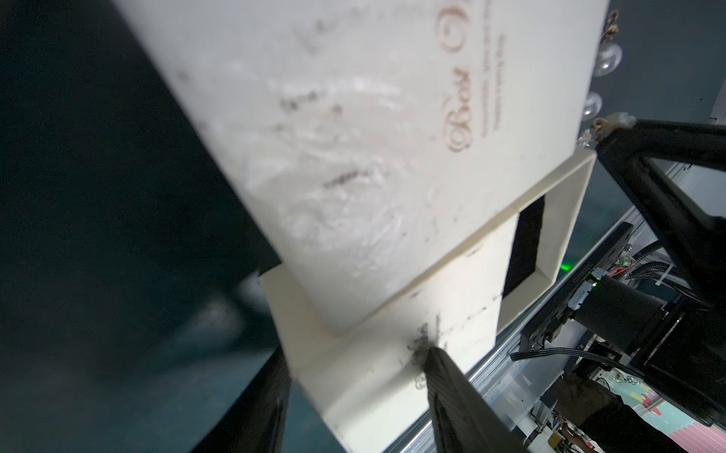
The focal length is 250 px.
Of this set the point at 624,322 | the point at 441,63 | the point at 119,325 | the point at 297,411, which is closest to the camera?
the point at 441,63

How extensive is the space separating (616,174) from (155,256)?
19.9cm

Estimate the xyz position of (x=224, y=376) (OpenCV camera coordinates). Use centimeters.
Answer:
(-5.2, 5.5, 9.6)

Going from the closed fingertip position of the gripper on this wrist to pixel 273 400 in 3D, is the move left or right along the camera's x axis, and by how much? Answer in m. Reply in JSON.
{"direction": "left", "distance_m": 0.026}

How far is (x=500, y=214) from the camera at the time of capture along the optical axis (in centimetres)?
7.3

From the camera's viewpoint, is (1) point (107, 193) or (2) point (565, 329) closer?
(1) point (107, 193)

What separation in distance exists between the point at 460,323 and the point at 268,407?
0.213 feet

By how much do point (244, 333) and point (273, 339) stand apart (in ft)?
0.043

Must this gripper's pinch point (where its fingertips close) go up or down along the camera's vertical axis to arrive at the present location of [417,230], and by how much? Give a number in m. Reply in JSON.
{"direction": "up", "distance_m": 0.049}

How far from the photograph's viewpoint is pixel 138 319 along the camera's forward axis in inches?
2.85

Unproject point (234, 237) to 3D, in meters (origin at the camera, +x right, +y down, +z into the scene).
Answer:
(-0.038, 0.004, 0.077)

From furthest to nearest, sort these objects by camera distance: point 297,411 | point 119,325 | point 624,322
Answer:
point 624,322, point 297,411, point 119,325

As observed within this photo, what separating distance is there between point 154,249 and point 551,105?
0.351 feet

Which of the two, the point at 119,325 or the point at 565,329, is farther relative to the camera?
the point at 565,329

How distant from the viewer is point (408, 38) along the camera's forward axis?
0.132ft

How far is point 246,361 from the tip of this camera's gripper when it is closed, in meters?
0.045

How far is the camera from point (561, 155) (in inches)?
2.95

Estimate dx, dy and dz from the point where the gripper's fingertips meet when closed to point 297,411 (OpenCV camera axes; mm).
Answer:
(-31, 36, 29)

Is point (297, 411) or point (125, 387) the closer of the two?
point (125, 387)

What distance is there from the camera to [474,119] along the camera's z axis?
0.052m

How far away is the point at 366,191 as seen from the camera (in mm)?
47

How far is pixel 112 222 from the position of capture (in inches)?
2.37

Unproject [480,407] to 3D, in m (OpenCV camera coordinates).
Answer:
(0.031, 0.045, 0.066)

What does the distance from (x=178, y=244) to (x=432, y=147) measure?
0.070m

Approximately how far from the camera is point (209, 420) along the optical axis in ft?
0.333

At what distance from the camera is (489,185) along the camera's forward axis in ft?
0.210
